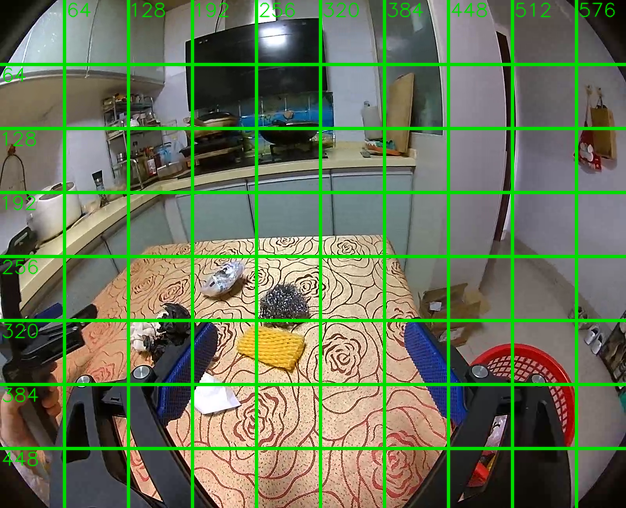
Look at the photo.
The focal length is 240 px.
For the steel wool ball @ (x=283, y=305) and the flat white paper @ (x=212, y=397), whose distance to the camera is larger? That would be the steel wool ball.
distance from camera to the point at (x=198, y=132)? Estimated at 101.3 cm.
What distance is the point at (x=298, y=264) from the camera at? Around 45.9 cm.
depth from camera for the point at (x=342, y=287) 38.6 cm from the camera.
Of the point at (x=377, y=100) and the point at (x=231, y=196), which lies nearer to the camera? It's the point at (x=231, y=196).
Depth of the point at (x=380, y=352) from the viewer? Maybe 26.8 cm.
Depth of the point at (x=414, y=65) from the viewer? Maybe 72.6 cm.
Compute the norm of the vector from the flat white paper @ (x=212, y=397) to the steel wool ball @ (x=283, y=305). ~14.8 cm
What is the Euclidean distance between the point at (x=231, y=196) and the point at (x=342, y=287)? Straight line: 80.9 cm.
